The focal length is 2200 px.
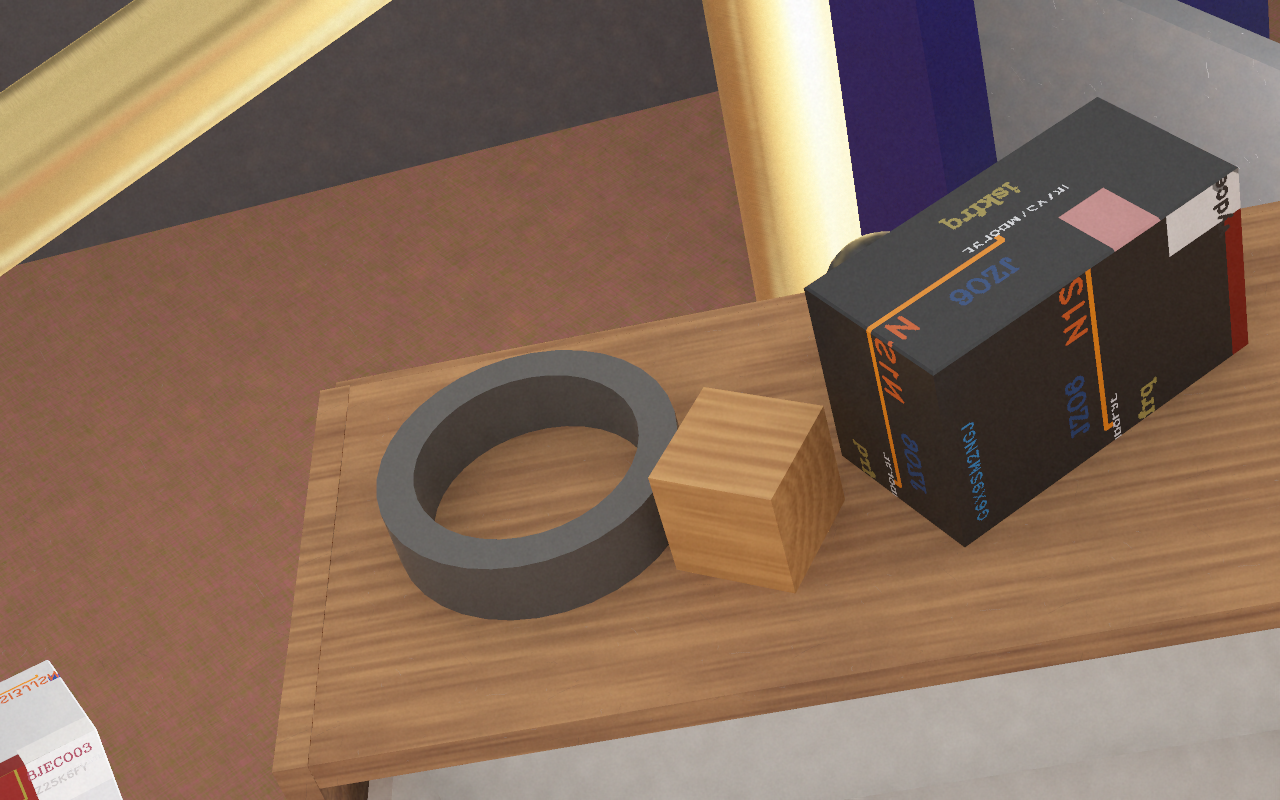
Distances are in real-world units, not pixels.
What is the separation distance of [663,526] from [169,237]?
282.6 centimetres

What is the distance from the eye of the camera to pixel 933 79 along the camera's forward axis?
219.6cm

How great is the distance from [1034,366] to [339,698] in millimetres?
238

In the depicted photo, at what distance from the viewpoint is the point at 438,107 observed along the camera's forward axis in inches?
130.94

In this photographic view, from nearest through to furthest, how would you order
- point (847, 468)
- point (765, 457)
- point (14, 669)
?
point (765, 457), point (847, 468), point (14, 669)

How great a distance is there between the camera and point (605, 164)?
328.0 cm

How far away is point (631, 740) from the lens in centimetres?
74.2

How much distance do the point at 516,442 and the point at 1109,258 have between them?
21.9 cm

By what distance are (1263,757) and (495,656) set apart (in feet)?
0.863

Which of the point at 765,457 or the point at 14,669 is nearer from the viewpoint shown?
the point at 765,457

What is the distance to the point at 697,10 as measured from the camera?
3.260 metres

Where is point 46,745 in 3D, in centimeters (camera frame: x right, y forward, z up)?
(-27.5, 102.2, -16.0)

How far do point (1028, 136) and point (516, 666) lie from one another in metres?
0.928

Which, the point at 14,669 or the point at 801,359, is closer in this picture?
the point at 801,359

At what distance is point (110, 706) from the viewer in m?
2.675

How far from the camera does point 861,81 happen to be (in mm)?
2303

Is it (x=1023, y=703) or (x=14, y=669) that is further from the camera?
(x=14, y=669)

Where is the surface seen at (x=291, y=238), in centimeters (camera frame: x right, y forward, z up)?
(-52.6, 332.3, 24.4)

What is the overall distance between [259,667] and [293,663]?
6.585ft

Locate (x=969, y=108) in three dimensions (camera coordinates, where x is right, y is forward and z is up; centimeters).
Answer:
(33.6, 224.7, 29.8)

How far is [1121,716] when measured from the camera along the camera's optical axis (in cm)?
74.0

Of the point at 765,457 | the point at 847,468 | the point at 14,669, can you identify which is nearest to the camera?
the point at 765,457

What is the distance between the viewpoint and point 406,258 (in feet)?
10.559
